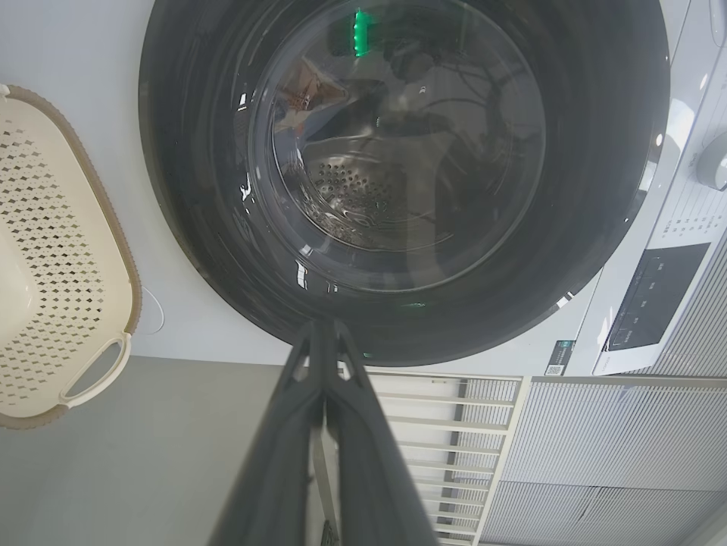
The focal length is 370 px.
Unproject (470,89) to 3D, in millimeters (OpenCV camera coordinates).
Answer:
(94, -161, 329)

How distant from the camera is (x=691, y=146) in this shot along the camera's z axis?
0.322 m

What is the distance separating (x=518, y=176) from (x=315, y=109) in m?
0.200

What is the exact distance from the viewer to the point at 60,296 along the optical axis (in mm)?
414

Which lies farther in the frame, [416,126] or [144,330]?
[144,330]

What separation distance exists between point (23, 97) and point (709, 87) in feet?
1.807

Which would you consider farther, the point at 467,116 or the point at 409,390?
the point at 409,390

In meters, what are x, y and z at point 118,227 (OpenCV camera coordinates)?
(-0.272, -0.050, 0.392)

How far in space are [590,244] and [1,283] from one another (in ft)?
1.984

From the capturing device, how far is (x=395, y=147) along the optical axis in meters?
0.364

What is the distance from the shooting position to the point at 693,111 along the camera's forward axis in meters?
0.307

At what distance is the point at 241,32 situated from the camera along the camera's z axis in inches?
11.14

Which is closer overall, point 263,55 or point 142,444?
point 263,55

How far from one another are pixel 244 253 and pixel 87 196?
0.583 feet

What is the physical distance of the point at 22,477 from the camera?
0.391m

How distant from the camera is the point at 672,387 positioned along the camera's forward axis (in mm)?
697

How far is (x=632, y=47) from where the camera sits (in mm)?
262

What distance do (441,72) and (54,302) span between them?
19.50 inches

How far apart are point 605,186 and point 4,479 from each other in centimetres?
66.4

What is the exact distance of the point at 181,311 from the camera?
1.561 feet

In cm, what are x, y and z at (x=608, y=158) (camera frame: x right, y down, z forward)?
(19.0, -8.9, 29.9)
